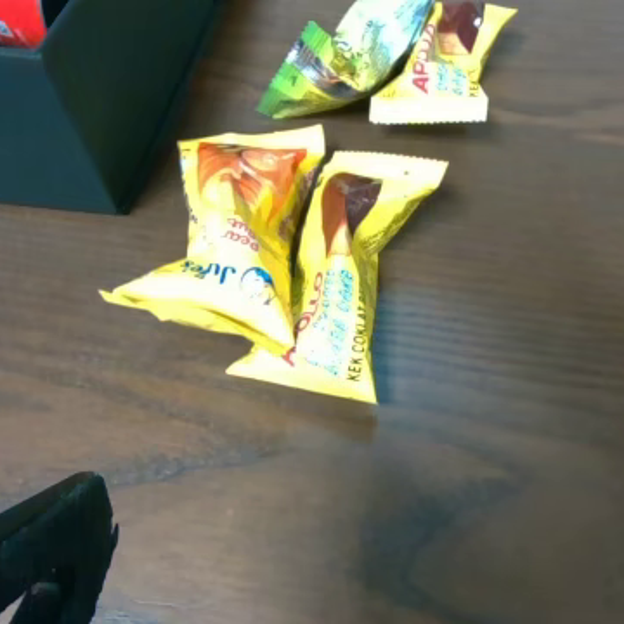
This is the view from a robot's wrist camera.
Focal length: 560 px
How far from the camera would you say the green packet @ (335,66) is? The depth is 10.1 inches.
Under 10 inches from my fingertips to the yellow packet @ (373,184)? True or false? true
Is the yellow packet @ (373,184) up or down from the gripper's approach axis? Shift up.
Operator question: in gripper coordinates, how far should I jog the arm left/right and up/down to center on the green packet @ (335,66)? Go 0.8 inches left and 2.6 inches up.
